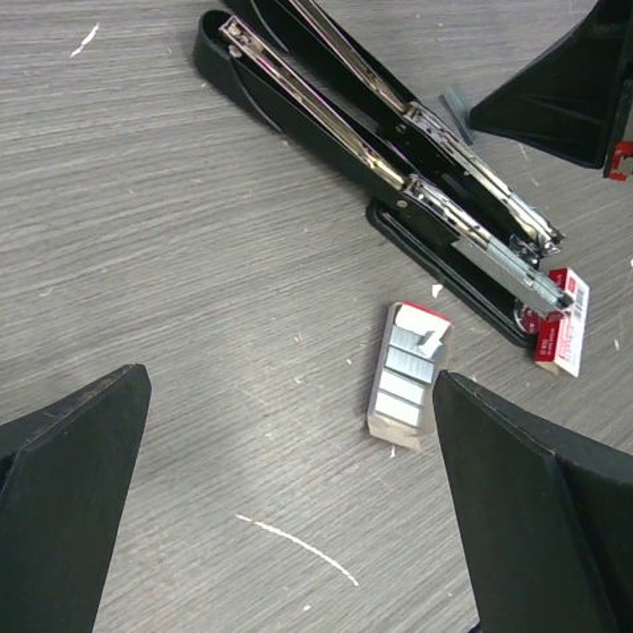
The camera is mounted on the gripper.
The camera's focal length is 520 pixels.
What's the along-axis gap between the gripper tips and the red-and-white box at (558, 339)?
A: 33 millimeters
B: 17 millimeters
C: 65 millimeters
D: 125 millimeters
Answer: D
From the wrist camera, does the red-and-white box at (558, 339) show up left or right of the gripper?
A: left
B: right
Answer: B
